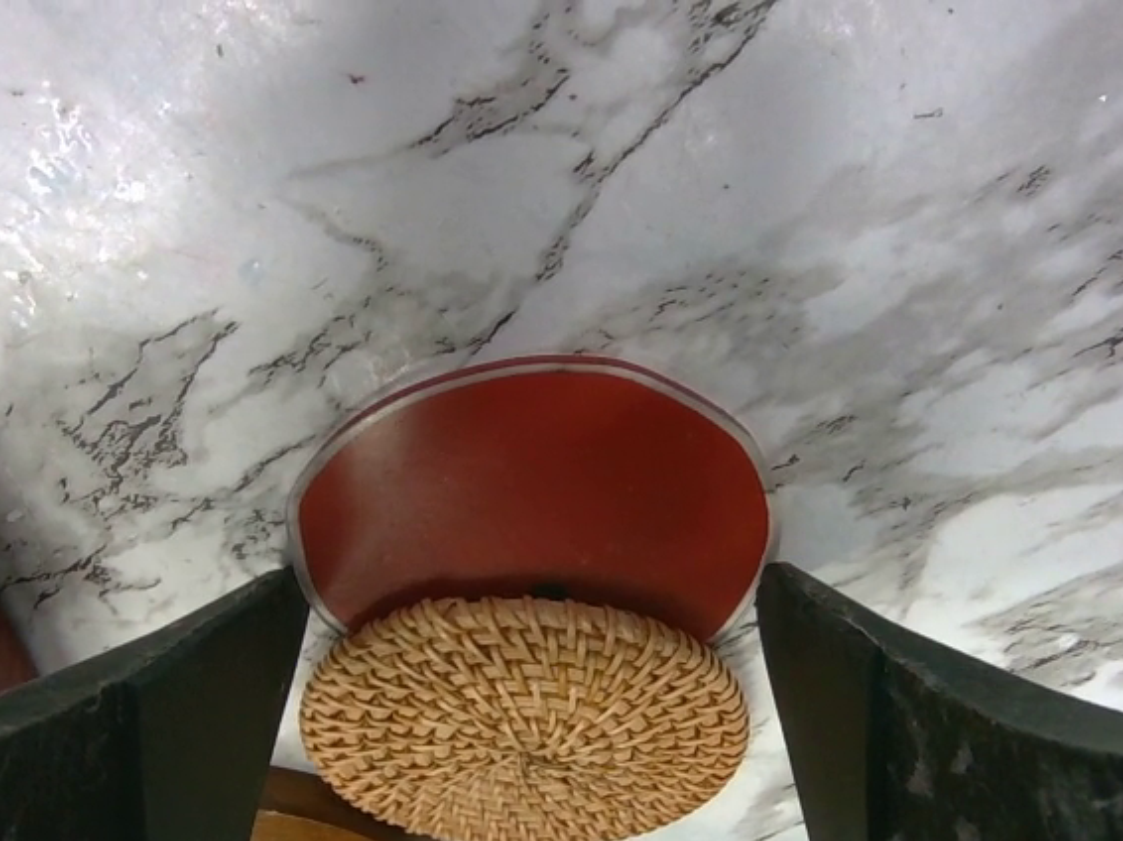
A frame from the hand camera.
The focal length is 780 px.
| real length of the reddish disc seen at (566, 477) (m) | 0.08 |
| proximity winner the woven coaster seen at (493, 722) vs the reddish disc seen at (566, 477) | reddish disc |
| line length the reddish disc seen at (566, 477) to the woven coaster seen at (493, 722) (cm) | 6 |
